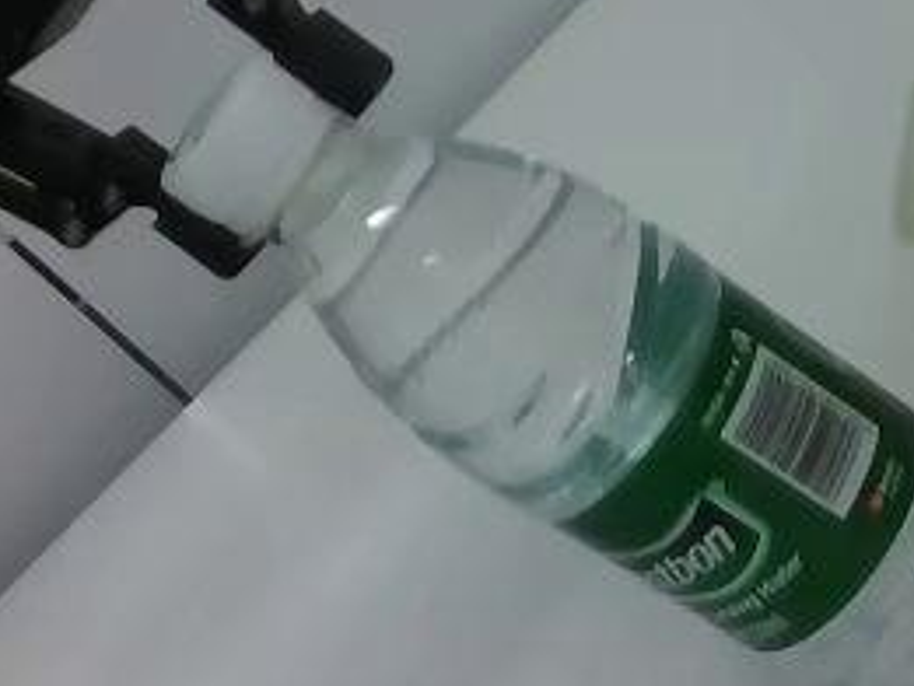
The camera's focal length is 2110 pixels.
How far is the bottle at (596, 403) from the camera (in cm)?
38.6
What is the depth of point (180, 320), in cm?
89.1
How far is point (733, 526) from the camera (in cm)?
38.9
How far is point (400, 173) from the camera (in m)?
0.378
